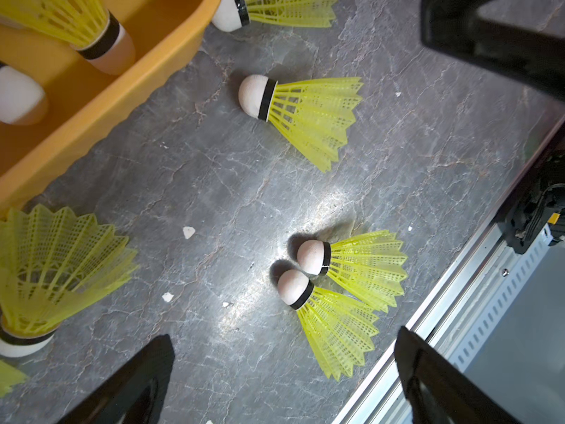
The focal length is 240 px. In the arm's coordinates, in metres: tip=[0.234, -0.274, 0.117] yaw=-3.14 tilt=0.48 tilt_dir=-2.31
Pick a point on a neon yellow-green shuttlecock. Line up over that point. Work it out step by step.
Neon yellow-green shuttlecock: pixel (362, 262)
Spot straight below the gripper: (242, 260)
Gap right in the picture ≈ 0.088 m
Gap up in the picture ≈ 0.001 m
Picture right, in the arm's axes = (cos(yaw), sin(yaw)) = (cos(-3.14), sin(-3.14)) = (-1.000, -0.002)
Picture up, in the arm's axes = (-sin(yaw), cos(yaw)) = (0.002, -1.000)
Move = gap right · picture right + gap up · picture up = 0.088 · (-1.000, -0.002) + 0.001 · (0.002, -1.000) = (-0.088, -0.001) m
Goal = tip + move = (0.234, -0.274) + (-0.088, -0.001) = (0.146, -0.275) m
Length of the move = √((-0.088)² + (-0.001)²) = 0.088 m
Lined up to begin with (within 0.02 m)? 0.088 ≥ 0.02, so no
